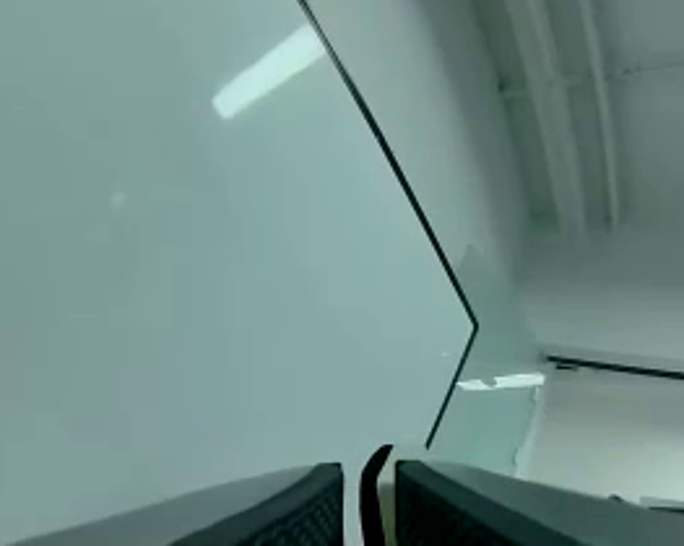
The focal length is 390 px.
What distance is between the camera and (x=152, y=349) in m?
0.409

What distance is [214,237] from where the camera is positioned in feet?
1.533

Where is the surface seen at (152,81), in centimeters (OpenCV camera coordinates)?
(-21.8, -21.8, 40.1)

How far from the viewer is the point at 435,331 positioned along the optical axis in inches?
33.40

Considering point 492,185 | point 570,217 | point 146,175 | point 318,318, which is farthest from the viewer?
point 570,217

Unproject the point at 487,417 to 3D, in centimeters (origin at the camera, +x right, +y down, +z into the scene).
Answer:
(60.2, 60.4, 150.8)

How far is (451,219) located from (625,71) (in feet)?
4.606

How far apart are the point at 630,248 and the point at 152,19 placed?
2784mm

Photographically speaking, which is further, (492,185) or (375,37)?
(492,185)

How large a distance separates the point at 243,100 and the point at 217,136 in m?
0.068

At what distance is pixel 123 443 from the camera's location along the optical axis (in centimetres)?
37.8

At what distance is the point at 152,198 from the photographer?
410mm

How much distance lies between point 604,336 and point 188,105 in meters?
2.301

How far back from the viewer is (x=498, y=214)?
86.37 inches

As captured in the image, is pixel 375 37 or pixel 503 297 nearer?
pixel 375 37

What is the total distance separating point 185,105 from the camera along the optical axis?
17.06 inches

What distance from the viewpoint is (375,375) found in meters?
0.692

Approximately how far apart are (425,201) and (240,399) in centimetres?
122.9

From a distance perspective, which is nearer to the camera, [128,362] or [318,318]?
[128,362]

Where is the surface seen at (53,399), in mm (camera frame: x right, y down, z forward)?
(-285, 123, 330)

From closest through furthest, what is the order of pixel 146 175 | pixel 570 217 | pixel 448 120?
pixel 146 175 < pixel 448 120 < pixel 570 217

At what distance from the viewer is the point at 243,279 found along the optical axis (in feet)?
1.631

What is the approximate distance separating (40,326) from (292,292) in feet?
1.047
